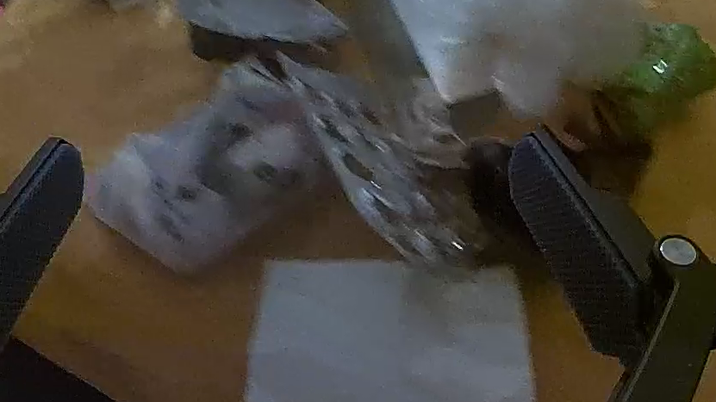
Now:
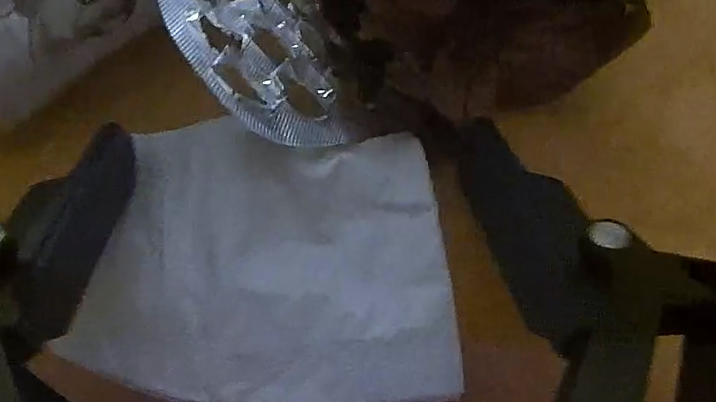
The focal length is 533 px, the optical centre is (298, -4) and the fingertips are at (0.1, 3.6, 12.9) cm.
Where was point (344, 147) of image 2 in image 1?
[465, 278]
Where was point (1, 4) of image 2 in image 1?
[191, 180]
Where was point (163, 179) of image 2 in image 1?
[329, 305]
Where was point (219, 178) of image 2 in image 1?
[382, 304]
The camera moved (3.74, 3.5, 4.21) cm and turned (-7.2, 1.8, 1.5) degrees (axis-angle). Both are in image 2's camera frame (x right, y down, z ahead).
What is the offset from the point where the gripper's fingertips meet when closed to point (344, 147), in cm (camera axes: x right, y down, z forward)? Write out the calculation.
Match in image 1: (465, 278)
Lens distortion: too large to triangulate
Estimated depth ≈ 11.1 cm
Right of the camera ≈ 1.0 cm
Down from the camera ≈ 3.3 cm
From the fingertips = (right, down, depth) − fingertips = (1.0, 3.3, 11.1) − (0.1, 3.6, 12.9) = (0.9, -0.3, -1.8) cm
If I closed now, would that point be between the fingertips? yes
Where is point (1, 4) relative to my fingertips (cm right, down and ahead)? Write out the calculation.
Match in image 1: (191, 180)
Lens distortion: too large to triangulate
Estimated depth ≈ 11.6 cm
Right of the camera ≈ -7.3 cm
Down from the camera ≈ 0.2 cm
From the fingertips = (right, down, depth) − fingertips = (-7.3, 0.2, 11.6) − (0.1, 3.6, 12.9) = (-7.4, -3.4, -1.3) cm
If I closed now, would that point be between the fingertips? no
